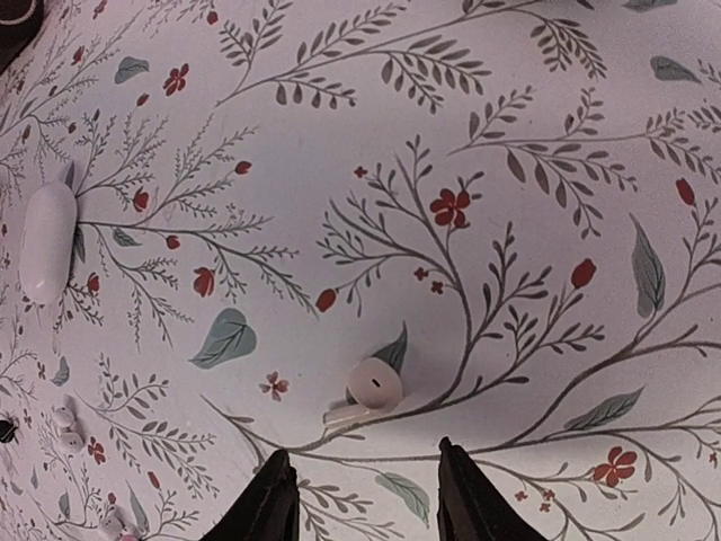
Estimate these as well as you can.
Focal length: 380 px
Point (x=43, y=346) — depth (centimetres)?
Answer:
About 17.7 centimetres
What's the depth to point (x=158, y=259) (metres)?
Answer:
About 0.150 metres
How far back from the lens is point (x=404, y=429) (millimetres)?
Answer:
About 119 millimetres
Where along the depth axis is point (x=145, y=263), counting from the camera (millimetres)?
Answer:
About 152 millimetres
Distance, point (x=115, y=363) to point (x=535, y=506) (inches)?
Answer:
About 7.5 inches
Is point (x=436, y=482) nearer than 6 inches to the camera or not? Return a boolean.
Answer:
True
